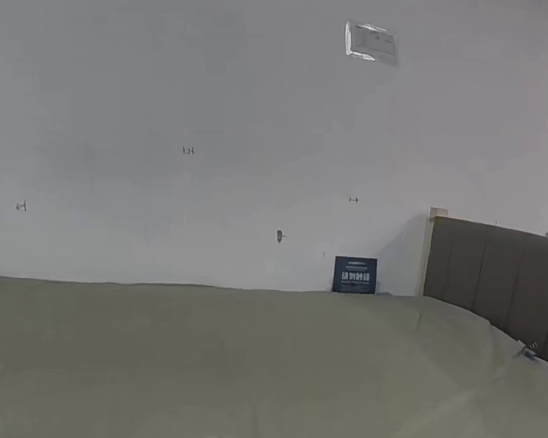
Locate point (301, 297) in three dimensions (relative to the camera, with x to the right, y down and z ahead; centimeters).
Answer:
(9.3, 26.0, 114.6)

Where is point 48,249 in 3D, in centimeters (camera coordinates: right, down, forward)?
(-83.9, 8.4, 112.4)

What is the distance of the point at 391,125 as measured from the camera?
133.0cm

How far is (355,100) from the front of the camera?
1296mm

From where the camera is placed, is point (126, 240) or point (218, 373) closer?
point (218, 373)

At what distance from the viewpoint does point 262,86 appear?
48.48 inches

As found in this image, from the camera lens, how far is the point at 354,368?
626mm

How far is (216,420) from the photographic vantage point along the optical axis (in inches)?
16.58

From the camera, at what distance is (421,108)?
4.426 ft

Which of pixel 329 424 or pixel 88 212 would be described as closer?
pixel 329 424

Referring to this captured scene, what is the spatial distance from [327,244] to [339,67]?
0.684m

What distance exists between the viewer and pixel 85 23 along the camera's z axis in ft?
3.577

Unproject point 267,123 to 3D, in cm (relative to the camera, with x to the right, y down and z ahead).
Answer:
(-1.6, -34.5, 124.5)

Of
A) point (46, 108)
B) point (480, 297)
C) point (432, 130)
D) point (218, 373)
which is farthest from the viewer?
point (432, 130)

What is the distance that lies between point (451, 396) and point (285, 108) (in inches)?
41.28

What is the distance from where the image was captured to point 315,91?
1267 mm

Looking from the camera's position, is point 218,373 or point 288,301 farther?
point 288,301

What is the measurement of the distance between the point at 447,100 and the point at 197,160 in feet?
3.522

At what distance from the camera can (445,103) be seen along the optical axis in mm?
1369

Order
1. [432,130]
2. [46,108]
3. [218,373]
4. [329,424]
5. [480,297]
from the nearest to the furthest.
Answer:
1. [329,424]
2. [218,373]
3. [480,297]
4. [46,108]
5. [432,130]

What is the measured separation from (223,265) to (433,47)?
1.293 meters

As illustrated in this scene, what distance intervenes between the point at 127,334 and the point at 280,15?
1219mm

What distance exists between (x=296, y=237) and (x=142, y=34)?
37.37 inches
